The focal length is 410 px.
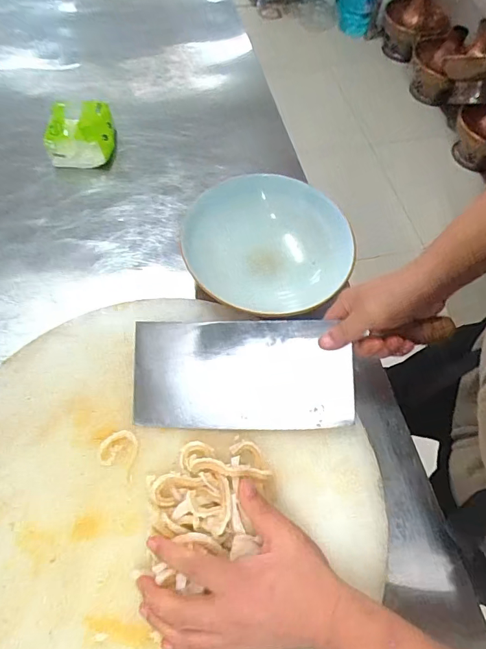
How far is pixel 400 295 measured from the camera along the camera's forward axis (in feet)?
1.33

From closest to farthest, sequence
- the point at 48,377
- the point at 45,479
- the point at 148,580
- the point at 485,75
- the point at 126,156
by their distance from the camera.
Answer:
the point at 148,580
the point at 45,479
the point at 48,377
the point at 126,156
the point at 485,75

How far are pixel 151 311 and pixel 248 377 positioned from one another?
150mm

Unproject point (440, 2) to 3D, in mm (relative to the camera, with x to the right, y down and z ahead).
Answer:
(938, -1524, 1950)

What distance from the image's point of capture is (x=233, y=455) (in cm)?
43.2

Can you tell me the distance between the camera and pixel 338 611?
12.76 inches

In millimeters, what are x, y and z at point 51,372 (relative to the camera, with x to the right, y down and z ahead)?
(-218, 55, 467)

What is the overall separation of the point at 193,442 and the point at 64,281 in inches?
11.73

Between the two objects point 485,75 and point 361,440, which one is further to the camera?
point 485,75

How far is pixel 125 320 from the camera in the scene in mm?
501

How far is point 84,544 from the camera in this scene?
39.4 cm

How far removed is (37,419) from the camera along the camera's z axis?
17.56 inches

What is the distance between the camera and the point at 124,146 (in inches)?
28.01

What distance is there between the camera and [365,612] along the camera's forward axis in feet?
1.05

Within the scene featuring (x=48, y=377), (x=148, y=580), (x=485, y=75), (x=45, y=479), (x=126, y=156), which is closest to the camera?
(x=148, y=580)

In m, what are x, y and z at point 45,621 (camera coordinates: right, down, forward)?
(-0.175, 0.262, 0.364)

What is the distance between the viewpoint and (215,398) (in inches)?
17.88

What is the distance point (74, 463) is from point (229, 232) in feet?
1.10

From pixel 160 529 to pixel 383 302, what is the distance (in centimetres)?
30.5

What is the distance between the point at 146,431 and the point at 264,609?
0.20 meters

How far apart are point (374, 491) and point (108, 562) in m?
0.28

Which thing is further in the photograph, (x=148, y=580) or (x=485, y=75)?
(x=485, y=75)

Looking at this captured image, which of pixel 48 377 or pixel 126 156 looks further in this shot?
pixel 126 156
